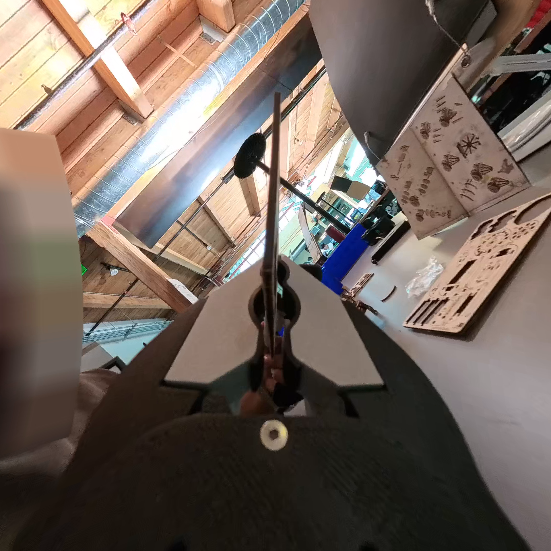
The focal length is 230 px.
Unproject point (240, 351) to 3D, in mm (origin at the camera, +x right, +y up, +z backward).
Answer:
(-11, -24, -73)

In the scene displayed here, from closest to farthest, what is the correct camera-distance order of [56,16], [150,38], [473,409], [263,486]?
[263,486] < [473,409] < [56,16] < [150,38]

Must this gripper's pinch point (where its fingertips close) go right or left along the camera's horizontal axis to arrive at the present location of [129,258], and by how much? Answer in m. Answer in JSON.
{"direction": "left", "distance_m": 1.438}

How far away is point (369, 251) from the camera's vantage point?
915mm

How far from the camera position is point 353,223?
15.488ft

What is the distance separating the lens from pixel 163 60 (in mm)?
2421

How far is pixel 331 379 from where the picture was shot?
0.065 metres

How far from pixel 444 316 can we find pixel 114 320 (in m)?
5.792

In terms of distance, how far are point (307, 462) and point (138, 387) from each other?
47mm

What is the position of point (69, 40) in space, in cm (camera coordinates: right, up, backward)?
(-160.3, 182.8, -180.2)

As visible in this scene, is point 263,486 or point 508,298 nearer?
point 263,486

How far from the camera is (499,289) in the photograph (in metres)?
0.189

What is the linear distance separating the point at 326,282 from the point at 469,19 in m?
0.629

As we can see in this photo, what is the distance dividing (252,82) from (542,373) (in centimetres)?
352.7

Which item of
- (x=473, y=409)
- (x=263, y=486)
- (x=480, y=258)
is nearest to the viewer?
(x=263, y=486)

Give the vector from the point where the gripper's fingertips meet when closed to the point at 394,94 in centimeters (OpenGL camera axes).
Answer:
(19.5, 28.1, -22.6)

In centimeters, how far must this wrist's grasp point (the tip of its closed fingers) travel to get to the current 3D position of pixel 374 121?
45.2

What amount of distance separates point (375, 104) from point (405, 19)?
0.391 ft

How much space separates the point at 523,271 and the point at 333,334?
0.664 feet

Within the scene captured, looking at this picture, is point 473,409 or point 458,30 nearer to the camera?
point 473,409

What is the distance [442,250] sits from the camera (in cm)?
33.3

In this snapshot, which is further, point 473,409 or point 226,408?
point 473,409

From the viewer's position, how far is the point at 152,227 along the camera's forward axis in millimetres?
2578

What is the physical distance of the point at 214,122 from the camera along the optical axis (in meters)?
2.704

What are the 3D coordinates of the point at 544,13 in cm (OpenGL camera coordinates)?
(118.8, 115.9, -102.2)

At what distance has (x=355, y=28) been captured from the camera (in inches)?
16.13

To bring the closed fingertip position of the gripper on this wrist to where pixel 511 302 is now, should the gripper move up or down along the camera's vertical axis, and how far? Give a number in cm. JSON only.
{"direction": "down", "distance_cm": 3.4}
